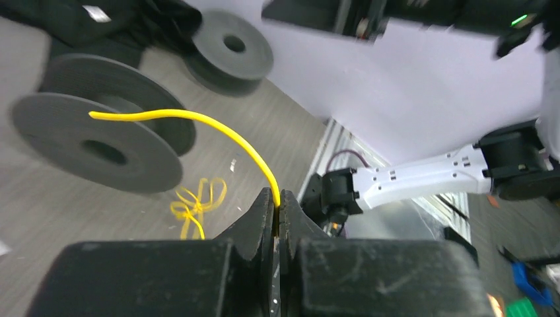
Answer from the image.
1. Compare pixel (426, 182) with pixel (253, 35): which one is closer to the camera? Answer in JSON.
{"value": "pixel (426, 182)"}
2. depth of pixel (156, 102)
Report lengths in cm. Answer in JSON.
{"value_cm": 35.8}
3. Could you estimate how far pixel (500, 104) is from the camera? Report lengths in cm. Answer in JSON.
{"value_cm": 62.6}
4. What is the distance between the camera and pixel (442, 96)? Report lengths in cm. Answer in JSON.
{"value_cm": 65.9}
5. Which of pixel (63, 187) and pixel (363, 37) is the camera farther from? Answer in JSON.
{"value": "pixel (63, 187)"}
